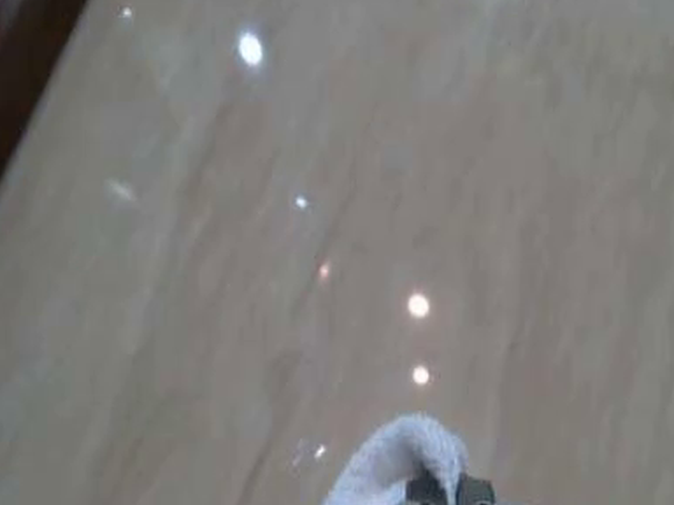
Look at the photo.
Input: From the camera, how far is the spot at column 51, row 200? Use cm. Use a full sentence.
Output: In camera coordinates, the spot at column 51, row 200 has a depth of 31.9 cm.
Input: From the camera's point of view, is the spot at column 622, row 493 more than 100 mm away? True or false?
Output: True
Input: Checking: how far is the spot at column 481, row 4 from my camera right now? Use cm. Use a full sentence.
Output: In camera coordinates, the spot at column 481, row 4 has a depth of 32.8 cm.
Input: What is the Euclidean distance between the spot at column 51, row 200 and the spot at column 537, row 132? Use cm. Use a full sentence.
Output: A straight line from the spot at column 51, row 200 to the spot at column 537, row 132 would be 25.8 cm long.
